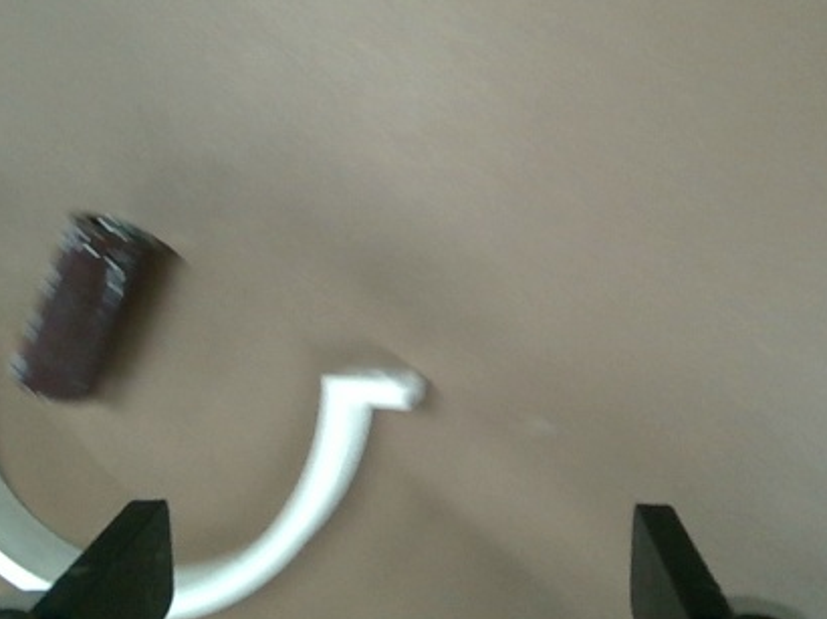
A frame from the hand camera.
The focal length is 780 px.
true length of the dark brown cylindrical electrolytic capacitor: 0.064 metres
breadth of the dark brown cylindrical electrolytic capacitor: 0.027 metres
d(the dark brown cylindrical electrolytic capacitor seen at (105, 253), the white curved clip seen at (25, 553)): 0.112 metres
